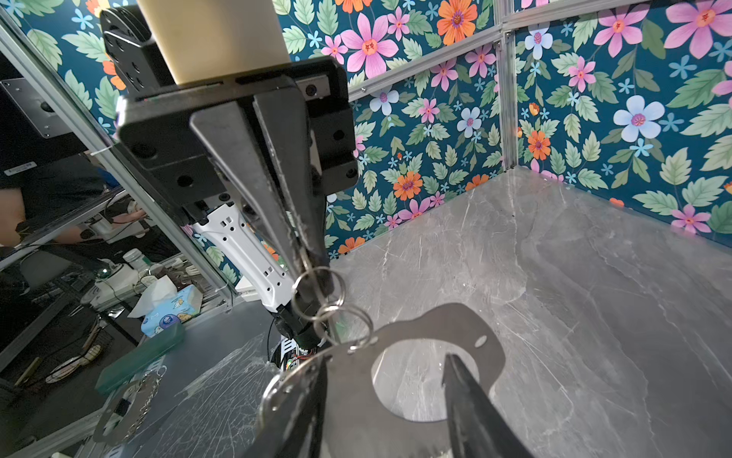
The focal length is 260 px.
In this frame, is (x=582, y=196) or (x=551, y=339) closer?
(x=551, y=339)

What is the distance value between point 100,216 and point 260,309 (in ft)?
1.758

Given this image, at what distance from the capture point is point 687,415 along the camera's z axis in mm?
315

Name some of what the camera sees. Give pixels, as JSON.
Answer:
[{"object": "translucent grey plate", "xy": [435, 324]}]

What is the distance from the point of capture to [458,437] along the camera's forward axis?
62 mm

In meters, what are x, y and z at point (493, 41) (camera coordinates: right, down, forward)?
(0.306, -0.474, 0.722)

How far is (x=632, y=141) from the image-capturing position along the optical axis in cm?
55.1

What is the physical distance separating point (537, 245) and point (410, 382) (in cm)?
39.8

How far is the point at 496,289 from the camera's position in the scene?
0.535m

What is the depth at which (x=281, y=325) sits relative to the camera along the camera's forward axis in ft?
1.585

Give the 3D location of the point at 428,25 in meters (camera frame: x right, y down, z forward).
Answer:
(0.118, -0.482, 0.677)

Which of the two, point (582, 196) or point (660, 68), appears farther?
point (582, 196)

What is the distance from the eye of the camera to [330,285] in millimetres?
92

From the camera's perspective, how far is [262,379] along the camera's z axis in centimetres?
53.7

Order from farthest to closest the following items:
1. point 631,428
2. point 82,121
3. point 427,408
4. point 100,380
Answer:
point 100,380 → point 82,121 → point 631,428 → point 427,408

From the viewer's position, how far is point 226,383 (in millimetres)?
558

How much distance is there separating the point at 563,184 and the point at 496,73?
14.51 inches

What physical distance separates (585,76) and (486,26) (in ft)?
0.976
